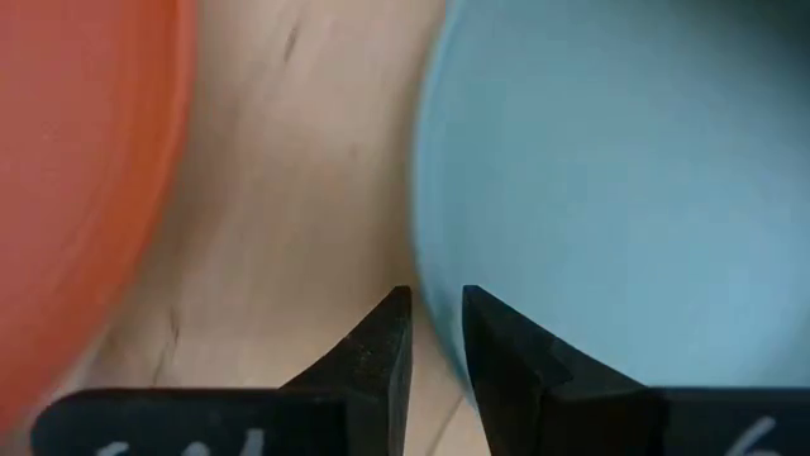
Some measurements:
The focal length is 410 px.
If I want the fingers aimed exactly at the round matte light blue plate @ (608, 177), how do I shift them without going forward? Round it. That's 2 inches right and 1 inch up.
